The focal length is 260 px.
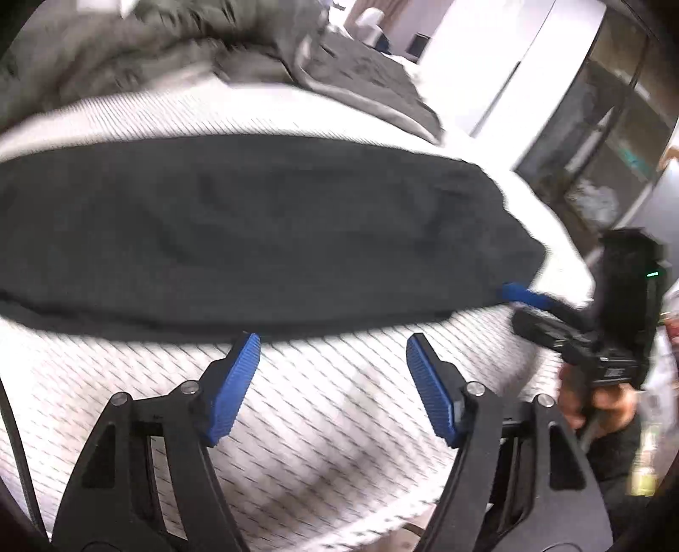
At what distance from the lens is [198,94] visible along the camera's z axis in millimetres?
424

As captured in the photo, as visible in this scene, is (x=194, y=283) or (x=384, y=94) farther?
(x=384, y=94)

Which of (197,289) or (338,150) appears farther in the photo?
(338,150)

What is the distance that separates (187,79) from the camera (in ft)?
1.393

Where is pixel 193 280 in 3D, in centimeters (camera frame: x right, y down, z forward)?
(-10.5, 0.5, 17.8)

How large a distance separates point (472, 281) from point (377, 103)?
20.78 inches

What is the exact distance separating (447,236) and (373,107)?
44.5 cm

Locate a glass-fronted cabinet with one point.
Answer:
(615, 127)

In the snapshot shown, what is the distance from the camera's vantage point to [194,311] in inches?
6.45

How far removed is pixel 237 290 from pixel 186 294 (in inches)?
1.55

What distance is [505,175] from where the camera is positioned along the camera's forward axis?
68.3cm

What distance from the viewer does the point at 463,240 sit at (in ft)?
1.021

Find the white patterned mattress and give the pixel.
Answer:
(318, 424)

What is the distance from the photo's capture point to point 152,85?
1.213 ft

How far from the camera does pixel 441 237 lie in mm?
305

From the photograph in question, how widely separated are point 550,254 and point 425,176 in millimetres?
387

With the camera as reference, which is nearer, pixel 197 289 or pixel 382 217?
pixel 197 289

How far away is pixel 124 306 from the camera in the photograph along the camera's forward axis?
0.465ft

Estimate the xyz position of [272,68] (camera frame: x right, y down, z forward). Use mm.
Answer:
(-160, -542, 522)
